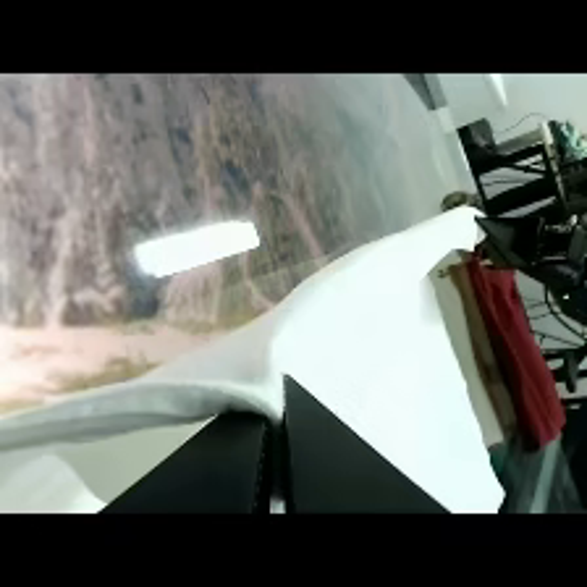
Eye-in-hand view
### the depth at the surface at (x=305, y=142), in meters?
The surface at (x=305, y=142) sits 0.640 meters from the camera.

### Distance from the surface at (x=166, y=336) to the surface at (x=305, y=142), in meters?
The estimated distance from the surface at (x=166, y=336) to the surface at (x=305, y=142) is 0.323 meters.

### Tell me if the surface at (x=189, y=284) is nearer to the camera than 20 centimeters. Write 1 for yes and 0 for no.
0

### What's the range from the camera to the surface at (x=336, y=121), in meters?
Along the camera's viewing axis, the surface at (x=336, y=121) is 0.717 meters out.

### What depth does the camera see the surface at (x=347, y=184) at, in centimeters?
The distance from the camera to the surface at (x=347, y=184) is 69.8 centimeters.

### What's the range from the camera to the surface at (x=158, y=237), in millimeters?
Relative to the camera, the surface at (x=158, y=237) sits at a depth of 416 millimeters.

